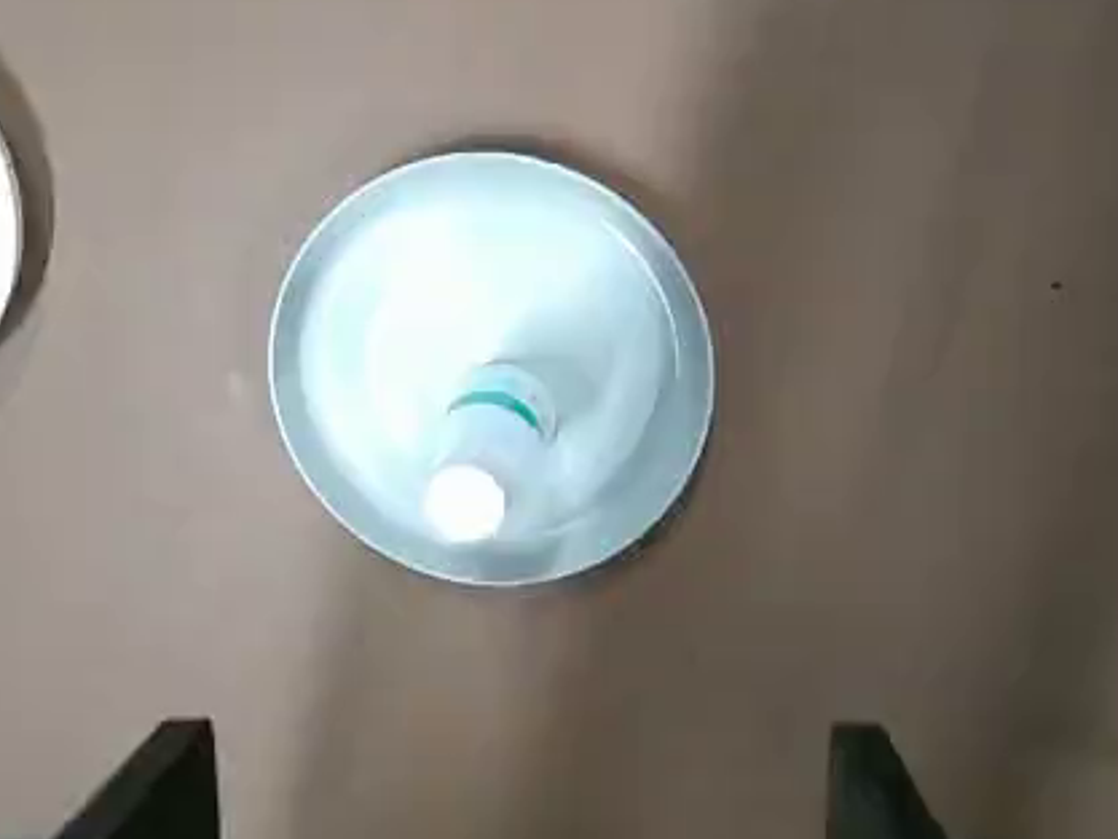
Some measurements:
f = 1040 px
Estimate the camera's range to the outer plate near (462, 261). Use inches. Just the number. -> 16.9
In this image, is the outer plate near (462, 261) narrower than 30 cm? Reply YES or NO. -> YES
